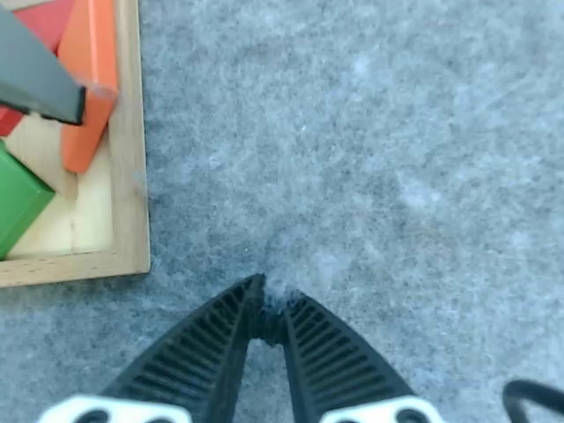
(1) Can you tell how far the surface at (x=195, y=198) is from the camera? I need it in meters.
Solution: The surface at (x=195, y=198) sits about 0.145 meters away.
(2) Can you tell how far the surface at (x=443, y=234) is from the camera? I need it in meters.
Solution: I'd estimate 0.129 meters.
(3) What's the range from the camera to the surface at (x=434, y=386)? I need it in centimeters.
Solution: About 12.5 centimeters from the camera.
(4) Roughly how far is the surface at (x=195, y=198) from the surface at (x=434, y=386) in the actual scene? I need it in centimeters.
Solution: Approximately 10.2 centimeters.
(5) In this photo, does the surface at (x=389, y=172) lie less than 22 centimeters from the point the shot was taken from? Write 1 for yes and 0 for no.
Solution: 1
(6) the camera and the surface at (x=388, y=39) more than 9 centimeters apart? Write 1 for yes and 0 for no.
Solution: 1
